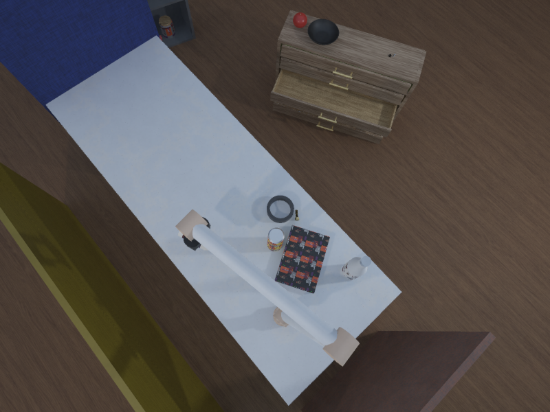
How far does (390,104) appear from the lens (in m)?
2.135

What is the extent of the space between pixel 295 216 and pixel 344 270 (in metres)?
0.261

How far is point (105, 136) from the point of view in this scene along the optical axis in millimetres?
1443

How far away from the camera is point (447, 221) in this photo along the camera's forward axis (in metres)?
2.165

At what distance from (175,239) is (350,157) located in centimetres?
130.3

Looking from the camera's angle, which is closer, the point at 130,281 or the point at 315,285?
the point at 315,285

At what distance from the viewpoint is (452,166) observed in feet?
7.467

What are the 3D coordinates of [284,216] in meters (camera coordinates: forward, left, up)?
(1.371, -0.036, -0.039)

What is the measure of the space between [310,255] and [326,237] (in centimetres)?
8.6

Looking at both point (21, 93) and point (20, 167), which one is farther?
point (21, 93)

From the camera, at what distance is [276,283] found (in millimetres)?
831

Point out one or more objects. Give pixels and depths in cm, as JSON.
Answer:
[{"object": "bottle", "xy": [355, 268], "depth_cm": 115.7}, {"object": "book", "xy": [302, 259], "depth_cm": 130.5}, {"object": "can", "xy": [275, 239], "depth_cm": 120.7}]

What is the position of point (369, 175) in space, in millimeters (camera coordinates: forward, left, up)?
(2236, -559, 181)

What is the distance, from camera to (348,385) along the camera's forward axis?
1577 millimetres

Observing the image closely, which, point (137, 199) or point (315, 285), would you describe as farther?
point (137, 199)

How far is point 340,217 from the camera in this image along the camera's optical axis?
2.148 metres

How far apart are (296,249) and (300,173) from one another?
97.3 cm

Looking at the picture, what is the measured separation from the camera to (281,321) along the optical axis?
1.127 m
